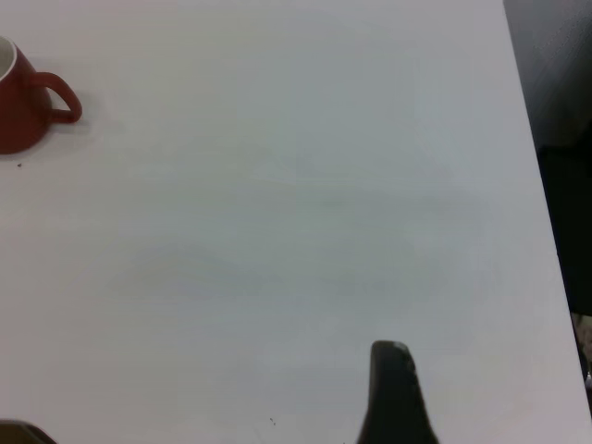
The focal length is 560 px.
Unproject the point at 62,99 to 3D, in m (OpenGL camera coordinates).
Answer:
(-0.243, 0.136, -0.605)

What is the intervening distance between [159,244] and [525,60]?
78.9 centimetres

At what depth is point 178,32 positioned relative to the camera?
66.0cm

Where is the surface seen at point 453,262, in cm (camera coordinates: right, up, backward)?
(15.0, -3.3, -51.9)

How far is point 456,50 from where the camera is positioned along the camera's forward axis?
25.45 inches

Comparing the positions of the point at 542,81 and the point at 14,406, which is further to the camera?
the point at 542,81

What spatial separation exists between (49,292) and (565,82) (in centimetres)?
96.0

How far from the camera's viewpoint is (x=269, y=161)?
1.880 ft

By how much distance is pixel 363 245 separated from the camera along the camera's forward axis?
52.8 centimetres

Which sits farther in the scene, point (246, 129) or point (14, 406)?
point (246, 129)

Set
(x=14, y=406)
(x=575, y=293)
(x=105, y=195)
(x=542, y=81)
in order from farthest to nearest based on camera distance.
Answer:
1. (x=542, y=81)
2. (x=575, y=293)
3. (x=105, y=195)
4. (x=14, y=406)

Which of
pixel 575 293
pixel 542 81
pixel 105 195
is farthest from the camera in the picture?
pixel 542 81

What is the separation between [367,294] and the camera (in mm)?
504

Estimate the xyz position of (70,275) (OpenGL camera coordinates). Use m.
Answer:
(-0.199, -0.044, -0.513)

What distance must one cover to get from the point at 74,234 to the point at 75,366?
0.416ft

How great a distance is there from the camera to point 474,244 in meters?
0.528

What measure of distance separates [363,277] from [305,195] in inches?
4.01

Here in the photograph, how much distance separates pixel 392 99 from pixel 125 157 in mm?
289

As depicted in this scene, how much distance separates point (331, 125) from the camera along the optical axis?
595 mm

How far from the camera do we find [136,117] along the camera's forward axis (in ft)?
1.968

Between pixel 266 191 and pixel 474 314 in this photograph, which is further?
pixel 266 191

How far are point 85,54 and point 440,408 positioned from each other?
52.6cm

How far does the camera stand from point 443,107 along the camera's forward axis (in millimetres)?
607
